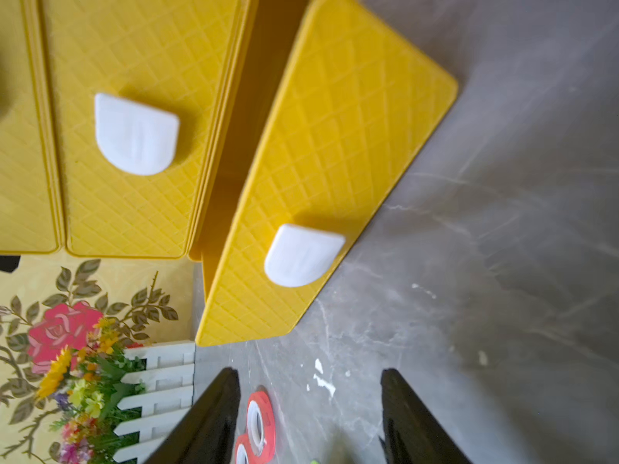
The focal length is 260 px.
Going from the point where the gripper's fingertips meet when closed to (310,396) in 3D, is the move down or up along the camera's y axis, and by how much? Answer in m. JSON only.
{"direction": "down", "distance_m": 0.051}

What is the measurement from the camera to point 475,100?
0.103 m

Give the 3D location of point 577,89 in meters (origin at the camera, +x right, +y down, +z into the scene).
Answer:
(0.080, -0.040, 0.080)

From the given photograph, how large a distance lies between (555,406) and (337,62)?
0.117 metres

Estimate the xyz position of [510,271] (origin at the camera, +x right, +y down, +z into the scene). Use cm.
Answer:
(6.8, 1.3, 9.0)

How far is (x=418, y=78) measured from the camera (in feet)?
0.312

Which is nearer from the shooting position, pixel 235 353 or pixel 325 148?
pixel 325 148

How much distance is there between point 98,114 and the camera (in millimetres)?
115

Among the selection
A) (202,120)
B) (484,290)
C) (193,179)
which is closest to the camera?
(484,290)

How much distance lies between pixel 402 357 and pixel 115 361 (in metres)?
0.535

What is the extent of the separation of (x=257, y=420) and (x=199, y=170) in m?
0.204

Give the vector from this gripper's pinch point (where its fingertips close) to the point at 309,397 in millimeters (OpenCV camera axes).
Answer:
(2, 52, 79)

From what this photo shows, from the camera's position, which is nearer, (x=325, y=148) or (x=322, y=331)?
(x=325, y=148)

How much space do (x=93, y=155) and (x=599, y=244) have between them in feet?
0.674

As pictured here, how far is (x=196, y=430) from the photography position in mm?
66

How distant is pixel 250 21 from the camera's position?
120 mm

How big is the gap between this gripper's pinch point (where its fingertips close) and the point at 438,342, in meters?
0.056

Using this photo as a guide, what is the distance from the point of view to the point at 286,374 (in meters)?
0.198

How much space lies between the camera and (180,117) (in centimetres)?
13.4

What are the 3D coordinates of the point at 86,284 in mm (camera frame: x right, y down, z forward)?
(-509, 112, 581)

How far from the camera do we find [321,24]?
0.245ft

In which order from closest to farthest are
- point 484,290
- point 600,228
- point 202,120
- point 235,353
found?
point 600,228, point 484,290, point 202,120, point 235,353

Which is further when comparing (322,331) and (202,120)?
(322,331)

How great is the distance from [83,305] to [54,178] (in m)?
0.610

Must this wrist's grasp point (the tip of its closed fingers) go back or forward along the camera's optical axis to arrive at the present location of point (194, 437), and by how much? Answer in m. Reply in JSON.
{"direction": "back", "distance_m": 0.031}

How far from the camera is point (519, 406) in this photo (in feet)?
0.279

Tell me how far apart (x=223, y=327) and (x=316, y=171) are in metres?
0.110
